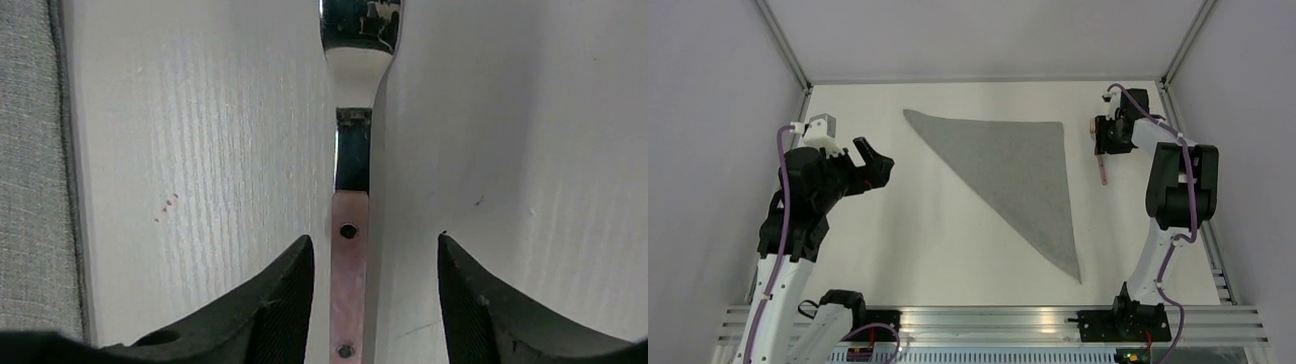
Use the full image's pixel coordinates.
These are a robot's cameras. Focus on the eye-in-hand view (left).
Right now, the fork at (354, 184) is 18 mm from the gripper tips.
